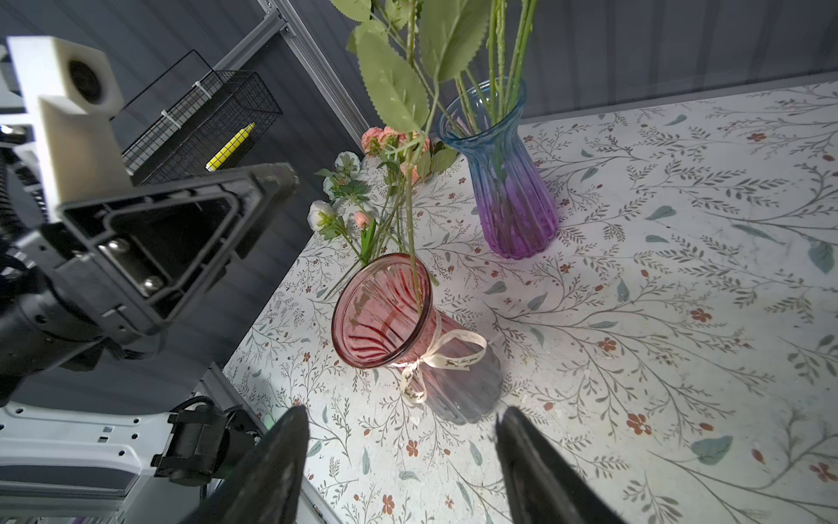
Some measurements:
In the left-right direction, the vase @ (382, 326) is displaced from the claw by two centimetres to the left.
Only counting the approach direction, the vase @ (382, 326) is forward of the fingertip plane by seventeen centimetres.
